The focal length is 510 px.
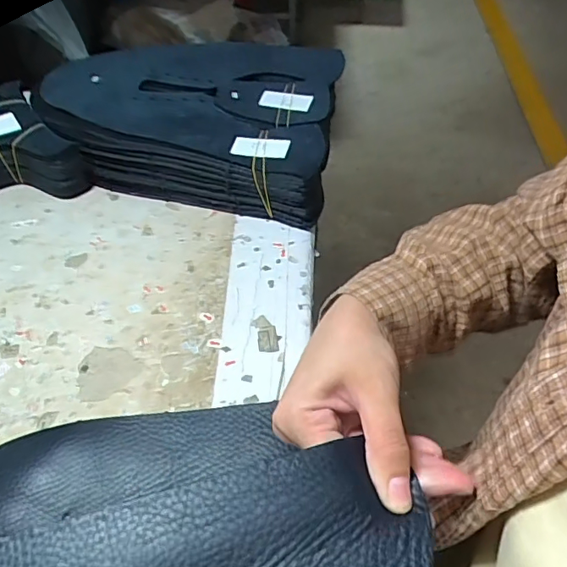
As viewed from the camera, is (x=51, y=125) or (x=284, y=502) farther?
(x=51, y=125)

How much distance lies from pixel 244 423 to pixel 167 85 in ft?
1.122

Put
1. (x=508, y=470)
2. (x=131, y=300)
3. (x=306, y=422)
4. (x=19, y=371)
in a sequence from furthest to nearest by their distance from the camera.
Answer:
(x=131, y=300) > (x=19, y=371) > (x=306, y=422) > (x=508, y=470)

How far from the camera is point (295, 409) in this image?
0.248 m

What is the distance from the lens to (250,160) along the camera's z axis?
0.410m

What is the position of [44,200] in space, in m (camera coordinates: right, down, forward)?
(-0.218, -0.075, 0.466)

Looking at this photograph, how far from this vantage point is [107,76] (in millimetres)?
499

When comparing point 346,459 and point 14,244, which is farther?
point 14,244

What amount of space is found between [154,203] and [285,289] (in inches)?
6.14

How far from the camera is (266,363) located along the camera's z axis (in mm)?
358

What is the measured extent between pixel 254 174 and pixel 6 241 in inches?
8.65

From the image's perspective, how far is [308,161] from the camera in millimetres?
405

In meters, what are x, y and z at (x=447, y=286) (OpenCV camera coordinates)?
(0.104, 0.002, 0.324)

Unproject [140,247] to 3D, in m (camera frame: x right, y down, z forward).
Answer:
(-0.121, -0.030, 0.429)

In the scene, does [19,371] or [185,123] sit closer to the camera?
[19,371]

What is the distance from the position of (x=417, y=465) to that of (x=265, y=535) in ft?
0.263

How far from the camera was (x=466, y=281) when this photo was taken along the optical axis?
0.330 metres

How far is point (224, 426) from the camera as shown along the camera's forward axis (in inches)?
12.85

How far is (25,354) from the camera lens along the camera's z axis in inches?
14.26

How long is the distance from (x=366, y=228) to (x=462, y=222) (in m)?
1.302

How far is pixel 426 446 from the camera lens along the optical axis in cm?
25.9

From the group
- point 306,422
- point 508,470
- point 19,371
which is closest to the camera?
point 508,470

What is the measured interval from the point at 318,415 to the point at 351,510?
0.044m
